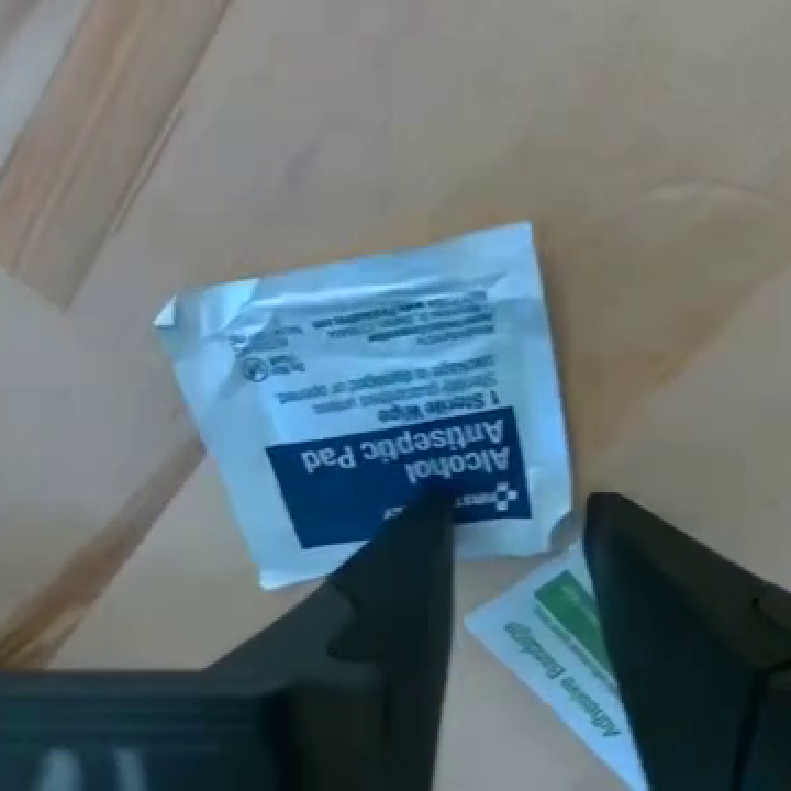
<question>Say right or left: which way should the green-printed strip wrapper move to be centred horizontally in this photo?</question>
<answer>Left.</answer>
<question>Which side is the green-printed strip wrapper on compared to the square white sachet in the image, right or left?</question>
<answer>Right.</answer>
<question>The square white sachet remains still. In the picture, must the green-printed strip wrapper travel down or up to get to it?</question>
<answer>Up.</answer>
